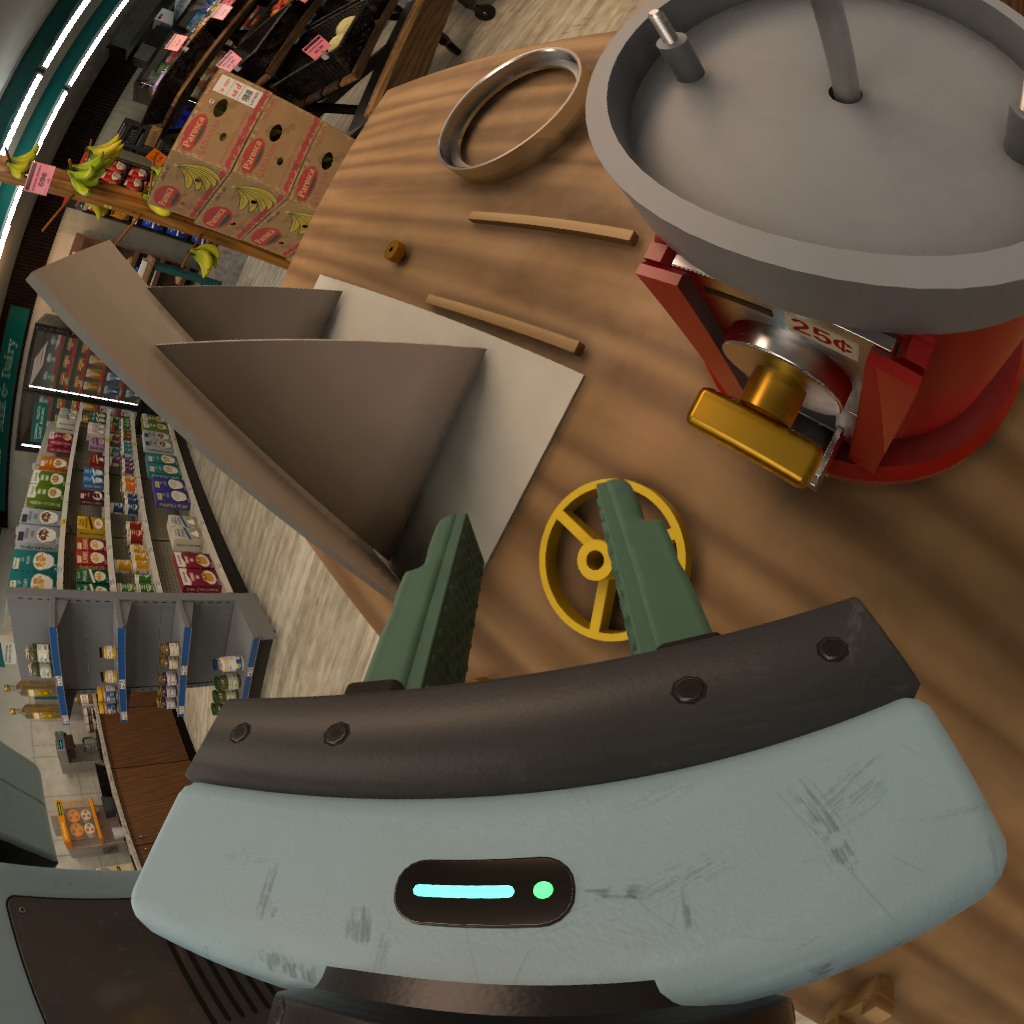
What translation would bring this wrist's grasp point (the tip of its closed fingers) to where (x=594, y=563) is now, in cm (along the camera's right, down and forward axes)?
(3.4, 2.2, 8.6)

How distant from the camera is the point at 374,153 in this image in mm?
481

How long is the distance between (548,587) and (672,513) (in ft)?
0.264

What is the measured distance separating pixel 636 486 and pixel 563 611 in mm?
77

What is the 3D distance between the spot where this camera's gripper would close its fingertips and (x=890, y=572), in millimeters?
162

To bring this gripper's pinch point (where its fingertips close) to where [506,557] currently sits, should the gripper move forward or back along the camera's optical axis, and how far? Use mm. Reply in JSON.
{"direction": "forward", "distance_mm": 142}

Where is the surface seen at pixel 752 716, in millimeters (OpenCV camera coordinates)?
(28, 24, 48)

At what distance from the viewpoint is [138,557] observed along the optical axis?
6.947ft

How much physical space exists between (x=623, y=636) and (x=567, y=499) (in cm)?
7.9

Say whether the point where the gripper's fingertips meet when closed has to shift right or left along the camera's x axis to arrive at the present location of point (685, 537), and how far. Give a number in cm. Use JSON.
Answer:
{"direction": "right", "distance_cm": 7.6}

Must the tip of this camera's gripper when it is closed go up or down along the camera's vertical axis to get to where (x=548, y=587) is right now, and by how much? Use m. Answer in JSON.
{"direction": "down", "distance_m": 0.038}

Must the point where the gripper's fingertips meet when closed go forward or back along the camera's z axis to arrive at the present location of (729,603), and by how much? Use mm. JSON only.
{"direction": "forward", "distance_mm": 58}

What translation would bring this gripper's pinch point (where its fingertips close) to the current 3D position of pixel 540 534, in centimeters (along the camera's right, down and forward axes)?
(0.9, 0.9, 12.9)

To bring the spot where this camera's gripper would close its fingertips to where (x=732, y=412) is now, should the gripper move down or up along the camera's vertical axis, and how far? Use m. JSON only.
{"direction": "up", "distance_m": 0.033}

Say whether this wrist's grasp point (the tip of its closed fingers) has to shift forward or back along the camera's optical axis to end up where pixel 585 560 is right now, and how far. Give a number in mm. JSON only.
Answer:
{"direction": "forward", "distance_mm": 80}

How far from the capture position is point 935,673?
144mm

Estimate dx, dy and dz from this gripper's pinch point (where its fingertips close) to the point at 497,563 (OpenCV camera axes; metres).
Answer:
(-0.017, 0.028, 0.146)

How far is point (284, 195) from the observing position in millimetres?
1297

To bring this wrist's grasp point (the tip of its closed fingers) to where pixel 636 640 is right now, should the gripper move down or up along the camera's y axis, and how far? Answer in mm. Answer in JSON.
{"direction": "down", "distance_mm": 20}

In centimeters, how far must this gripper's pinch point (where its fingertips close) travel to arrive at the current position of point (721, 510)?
11.4
